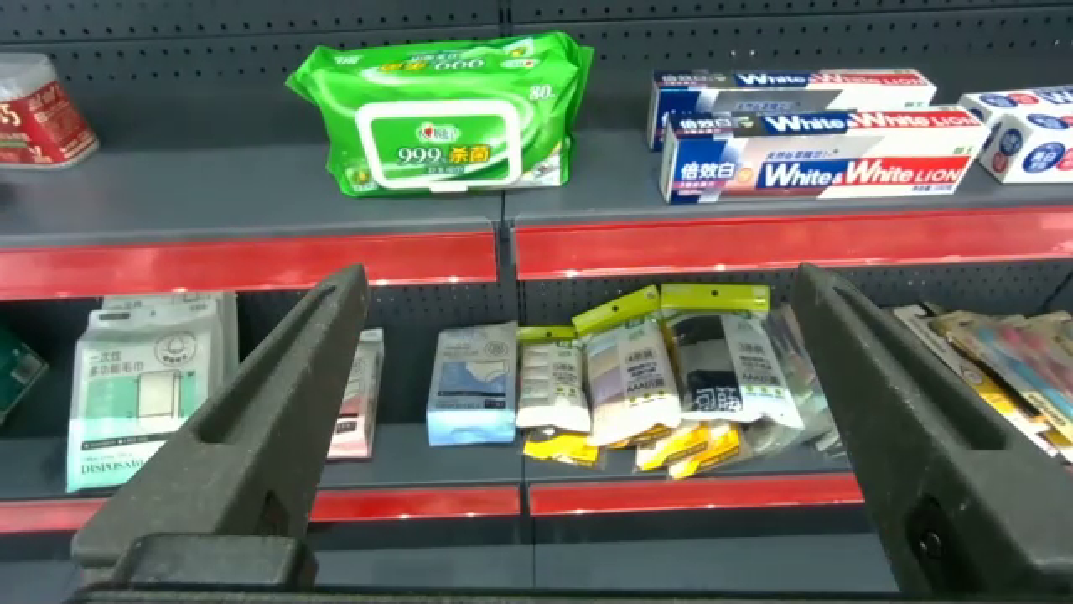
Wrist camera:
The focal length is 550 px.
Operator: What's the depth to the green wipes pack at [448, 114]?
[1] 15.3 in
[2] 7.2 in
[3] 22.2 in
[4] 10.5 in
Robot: 1
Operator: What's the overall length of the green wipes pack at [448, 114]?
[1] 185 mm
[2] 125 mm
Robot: 1
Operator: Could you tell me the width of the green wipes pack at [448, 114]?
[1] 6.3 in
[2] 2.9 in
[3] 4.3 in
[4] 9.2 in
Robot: 3
